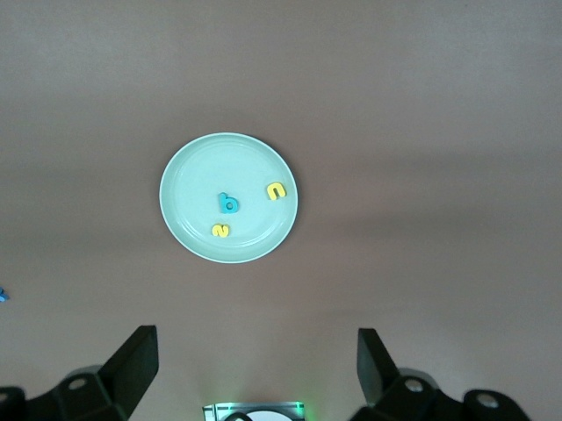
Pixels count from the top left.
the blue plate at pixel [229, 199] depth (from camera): 508 mm
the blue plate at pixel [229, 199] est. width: 198 mm
